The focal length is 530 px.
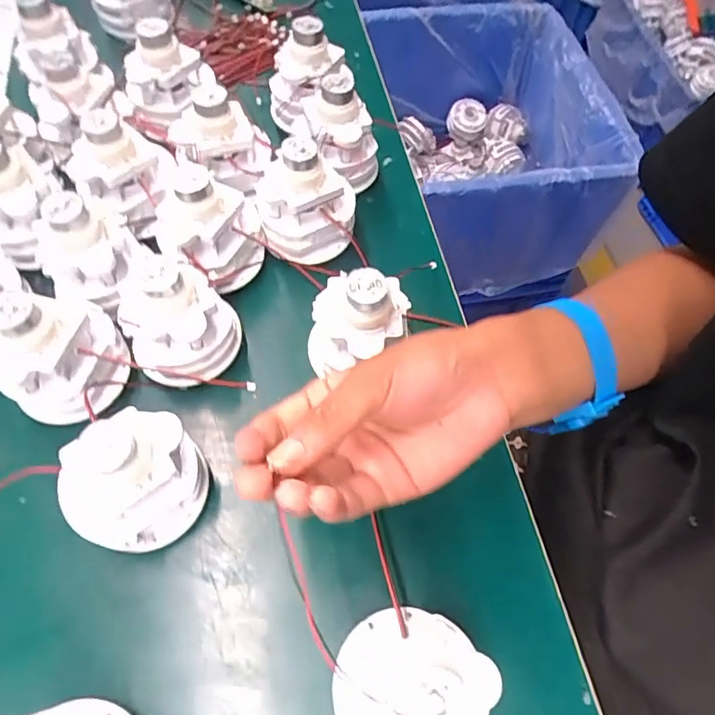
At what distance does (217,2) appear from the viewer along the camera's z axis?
1.842 feet

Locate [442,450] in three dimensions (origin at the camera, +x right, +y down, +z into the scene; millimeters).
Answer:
(40, 44, 251)

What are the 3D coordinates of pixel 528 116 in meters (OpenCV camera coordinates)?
(0.326, -0.459, 1.005)

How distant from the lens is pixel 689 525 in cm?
28.5

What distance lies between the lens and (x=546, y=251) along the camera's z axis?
2.733ft

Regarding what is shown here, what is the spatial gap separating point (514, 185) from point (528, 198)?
1.37 inches

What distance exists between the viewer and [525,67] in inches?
37.72

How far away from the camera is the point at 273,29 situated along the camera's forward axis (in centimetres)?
53.8

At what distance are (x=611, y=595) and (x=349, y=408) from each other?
7.77 inches

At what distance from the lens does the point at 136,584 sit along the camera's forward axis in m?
0.294

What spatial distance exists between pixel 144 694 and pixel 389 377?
0.684 feet

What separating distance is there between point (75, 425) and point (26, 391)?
3.4 centimetres

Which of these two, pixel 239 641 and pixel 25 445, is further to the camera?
pixel 25 445

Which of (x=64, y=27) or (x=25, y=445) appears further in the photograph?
(x=64, y=27)

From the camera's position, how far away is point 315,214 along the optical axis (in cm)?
37.4

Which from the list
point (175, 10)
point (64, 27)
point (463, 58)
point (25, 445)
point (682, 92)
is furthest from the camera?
point (682, 92)

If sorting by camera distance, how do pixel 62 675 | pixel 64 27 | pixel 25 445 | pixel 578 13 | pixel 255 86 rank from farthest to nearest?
pixel 578 13 > pixel 255 86 > pixel 64 27 > pixel 25 445 > pixel 62 675

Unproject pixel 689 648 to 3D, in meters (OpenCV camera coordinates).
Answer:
(0.170, 0.149, 0.270)

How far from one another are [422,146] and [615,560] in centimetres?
95.1

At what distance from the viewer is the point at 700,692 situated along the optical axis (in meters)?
0.261

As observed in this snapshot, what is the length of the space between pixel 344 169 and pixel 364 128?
33 millimetres

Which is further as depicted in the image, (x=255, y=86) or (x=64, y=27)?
(x=255, y=86)

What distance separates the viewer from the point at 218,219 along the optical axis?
34.8cm
